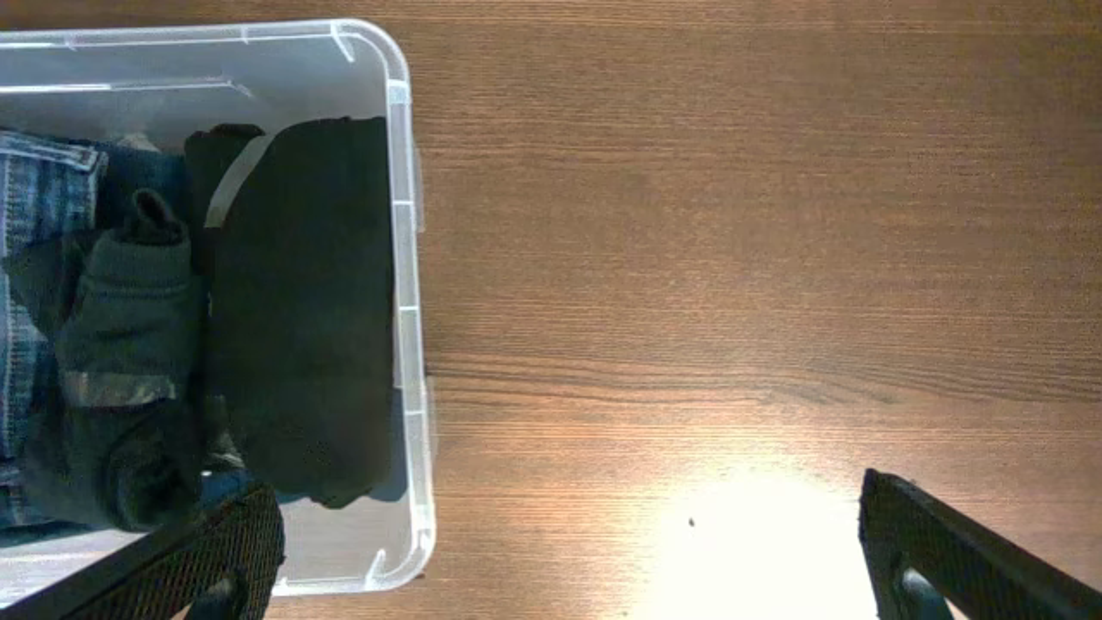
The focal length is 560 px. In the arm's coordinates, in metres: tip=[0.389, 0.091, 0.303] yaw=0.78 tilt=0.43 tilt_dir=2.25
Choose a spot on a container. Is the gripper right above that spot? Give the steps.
Container: at (100, 85)
Where the gripper would land: (528, 354)
Gap right in the image ≈ -0.226 m
Gap up in the image ≈ 0.149 m
Image right, in the arm's axes = (cos(yaw), sin(yaw)) = (cos(0.78), sin(0.78)) = (0.711, 0.703)
Image up, in the arm's axes = (-sin(yaw), cos(yaw)) = (-0.703, 0.711)
Move = gap right × image right + gap up × image up = -0.226 × (0.711, 0.703) + 0.149 × (-0.703, 0.711) = (-0.265, -0.053) m
Goal = tip + move = (0.389, 0.091) + (-0.265, -0.053) = (0.124, 0.038) m
Length of the move = √((-0.265)² + (-0.053)²) = 0.270 m
Lined up (within 0.02 m)? 0.270 ≥ 0.02, so no
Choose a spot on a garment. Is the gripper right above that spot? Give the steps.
Garment: at (300, 341)
Where the gripper would land: (528, 354)
Gap right in the image ≈ -0.111 m
Gap up in the image ≈ 0.017 m
Image right, in the arm's axes = (cos(yaw), sin(yaw)) = (cos(0.78), sin(0.78)) = (0.711, 0.703)
Image up, in the arm's axes = (-sin(yaw), cos(yaw)) = (-0.703, 0.711)
Move = gap right × image right + gap up × image up = -0.111 × (0.711, 0.703) + 0.017 × (-0.703, 0.711) = (-0.091, -0.066) m
Goal = tip + move = (0.389, 0.091) + (-0.091, -0.066) = (0.298, 0.025) m
Length of the move = √((-0.091)² + (-0.066)²) = 0.112 m
Lined up (within 0.02 m)? 0.112 ≥ 0.02, so no
